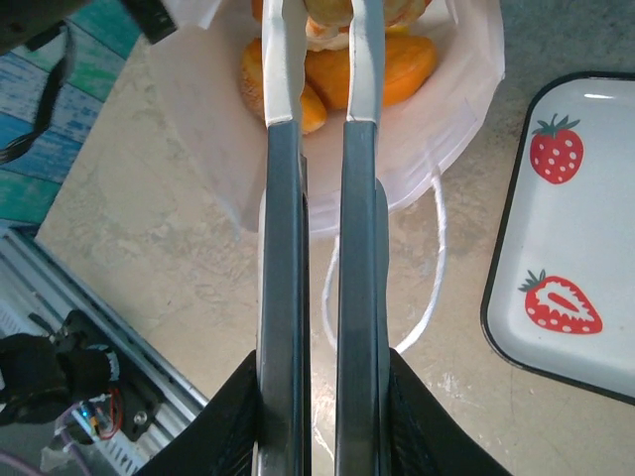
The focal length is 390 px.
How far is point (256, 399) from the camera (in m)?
0.075
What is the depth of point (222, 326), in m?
0.457
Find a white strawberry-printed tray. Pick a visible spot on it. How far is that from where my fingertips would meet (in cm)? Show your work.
Where the fingertips would meet: pixel (323, 368), depth ~ 9.6 cm
White strawberry-printed tray: pixel (559, 309), depth ~ 33.1 cm
Ahead = object depth - fingertip depth = 33.1 - 9.6 = 23.5 cm
Right of the fingertips ~ 20.6 cm
Down from the fingertips ~ 3.1 cm
Total distance = sqrt(ahead**2 + right**2 + down**2) = sqrt(23.5**2 + 20.6**2 + 3.1**2) = 31.4 cm
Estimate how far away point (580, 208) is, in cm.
33.7
